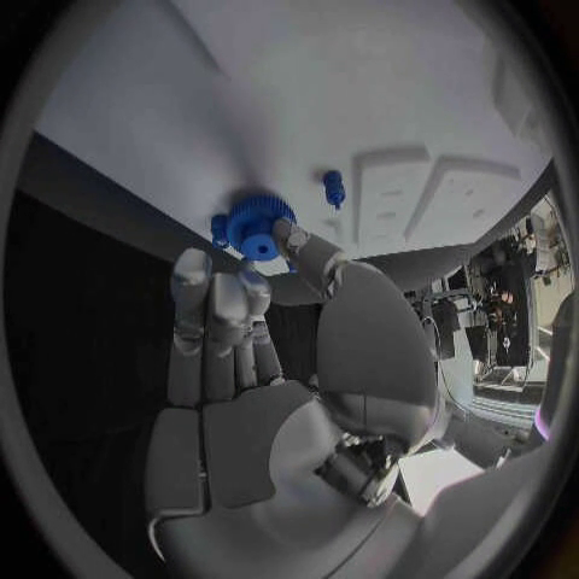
(1) Which one's further back, point (381,238) or the blue gear near (255,226)?
Solution: point (381,238)
(2) How distant is the blue gear near (255,226) from point (155,192), in cm? Digits only.
Solution: 8.9
(3) What is the distance between the camera and point (255,182), in cm? Digits only.
Solution: 10.8
(4) Tell me how far it is between point (169,164) and point (381,238). [cm] Digits only.
Solution: 21.2
(5) the depth at point (155,192), in cm? Digits only.
Solution: 9.7
(6) closer one? point (261,148) / point (340,212)
Solution: point (261,148)
(7) How far is point (344,132) from where the picture was taken, in cm? Digits only.
Solution: 7.2
